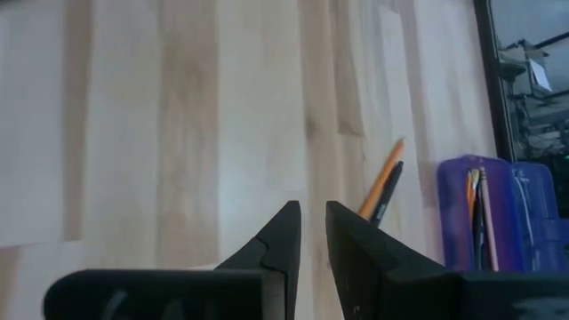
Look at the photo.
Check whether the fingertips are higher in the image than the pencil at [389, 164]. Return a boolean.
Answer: False.
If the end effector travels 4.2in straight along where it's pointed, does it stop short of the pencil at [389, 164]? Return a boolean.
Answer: true
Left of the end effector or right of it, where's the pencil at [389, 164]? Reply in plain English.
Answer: In the photo, the pencil at [389, 164] is found to the right of the gripper.
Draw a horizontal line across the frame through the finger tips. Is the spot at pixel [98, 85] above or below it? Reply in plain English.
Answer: In the frame, the spot at pixel [98, 85] is above the finger tips.
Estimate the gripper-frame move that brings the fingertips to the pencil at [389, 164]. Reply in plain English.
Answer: In the end effector's own frame, reaching the pencil at [389, 164] takes a move of 4.3in right, 2.5in down and 8.6in forward.
